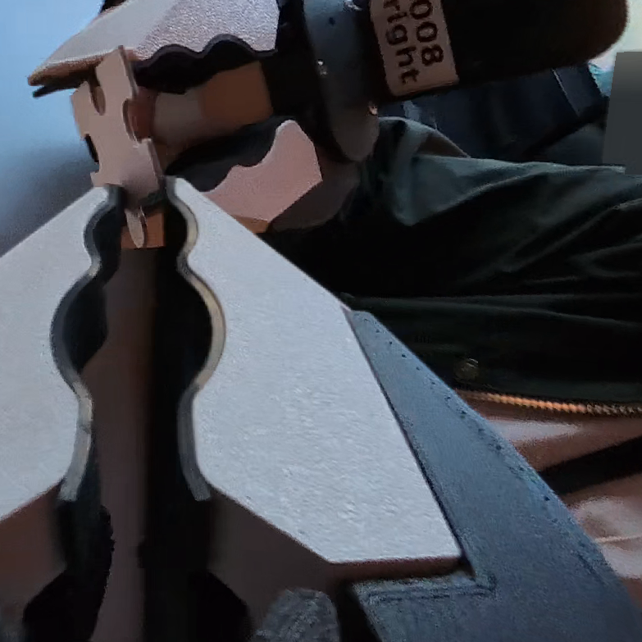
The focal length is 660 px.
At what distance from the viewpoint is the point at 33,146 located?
0.315 m

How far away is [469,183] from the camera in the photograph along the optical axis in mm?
495

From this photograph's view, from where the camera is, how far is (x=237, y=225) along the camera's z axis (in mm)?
115

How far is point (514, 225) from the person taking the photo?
18.52 inches

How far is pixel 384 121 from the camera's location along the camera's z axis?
0.520 metres

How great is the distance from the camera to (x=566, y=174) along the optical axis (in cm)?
46.5

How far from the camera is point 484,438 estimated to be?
8.6 cm
